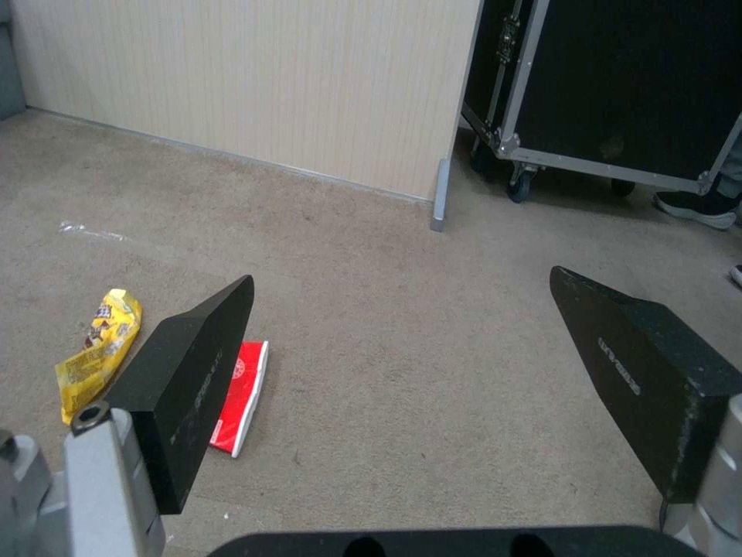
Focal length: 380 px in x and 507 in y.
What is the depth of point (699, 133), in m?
1.187
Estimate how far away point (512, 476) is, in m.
0.575
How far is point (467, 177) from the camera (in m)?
1.332
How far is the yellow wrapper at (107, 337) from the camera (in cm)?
54.8
